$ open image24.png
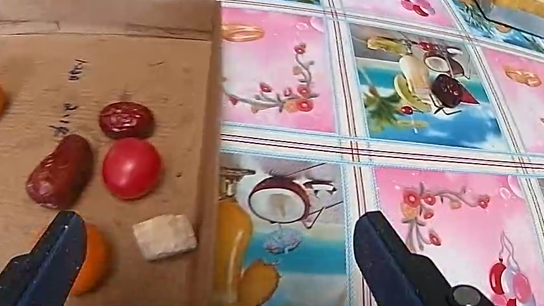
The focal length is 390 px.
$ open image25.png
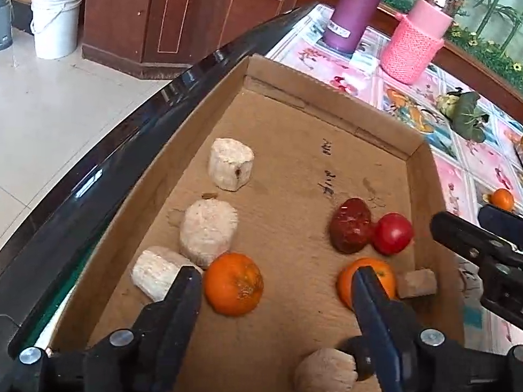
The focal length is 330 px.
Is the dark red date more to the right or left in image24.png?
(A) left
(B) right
(A) left
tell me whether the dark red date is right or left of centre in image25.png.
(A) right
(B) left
(A) right
